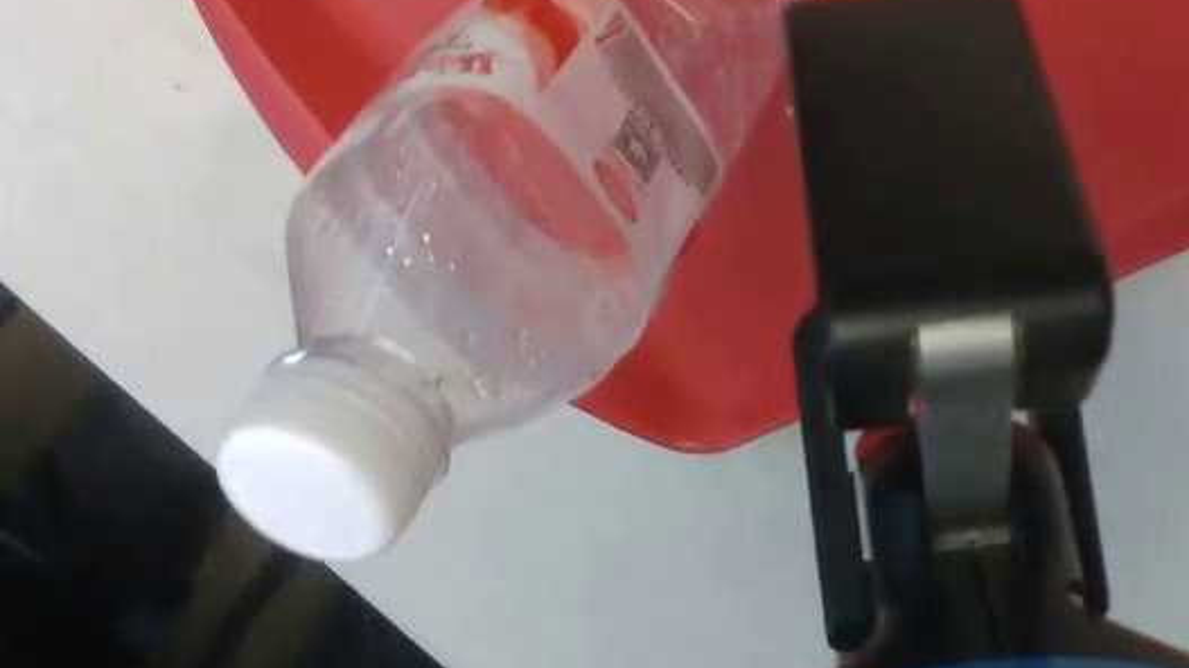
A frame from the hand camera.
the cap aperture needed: 31mm
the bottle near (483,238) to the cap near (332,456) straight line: 50mm
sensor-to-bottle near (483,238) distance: 239mm
